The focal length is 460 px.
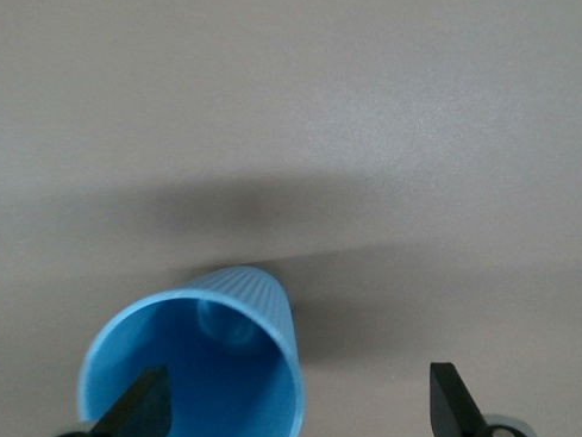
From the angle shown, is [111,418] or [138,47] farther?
[138,47]

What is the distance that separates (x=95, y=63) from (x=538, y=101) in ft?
0.840

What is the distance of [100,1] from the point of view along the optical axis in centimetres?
26.6

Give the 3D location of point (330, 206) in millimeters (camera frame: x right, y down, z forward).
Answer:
(23, -7, 270)

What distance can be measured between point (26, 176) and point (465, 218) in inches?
10.20

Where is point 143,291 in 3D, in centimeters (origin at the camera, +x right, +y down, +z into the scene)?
(-8.8, 4.3, 28.5)

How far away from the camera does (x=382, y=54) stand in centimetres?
25.7

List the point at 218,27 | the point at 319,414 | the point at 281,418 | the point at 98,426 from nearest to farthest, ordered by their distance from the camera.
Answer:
the point at 98,426, the point at 281,418, the point at 218,27, the point at 319,414

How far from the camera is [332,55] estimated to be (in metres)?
0.259

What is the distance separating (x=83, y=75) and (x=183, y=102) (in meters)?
0.059

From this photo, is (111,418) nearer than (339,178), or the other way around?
(111,418)

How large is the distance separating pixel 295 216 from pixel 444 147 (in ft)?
0.314

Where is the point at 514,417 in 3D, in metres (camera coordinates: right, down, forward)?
(0.139, 0.124, 0.276)

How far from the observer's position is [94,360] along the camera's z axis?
0.587 ft

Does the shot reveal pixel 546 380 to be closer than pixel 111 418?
No

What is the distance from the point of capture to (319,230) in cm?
27.2

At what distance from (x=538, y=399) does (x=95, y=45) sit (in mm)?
338

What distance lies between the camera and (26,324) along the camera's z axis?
0.959 feet

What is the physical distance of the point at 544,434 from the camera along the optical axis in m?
0.277

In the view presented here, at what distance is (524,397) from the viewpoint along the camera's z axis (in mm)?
274

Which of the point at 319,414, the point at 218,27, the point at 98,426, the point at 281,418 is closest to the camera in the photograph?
the point at 98,426

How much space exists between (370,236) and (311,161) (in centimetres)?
5.6

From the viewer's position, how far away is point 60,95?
0.274m
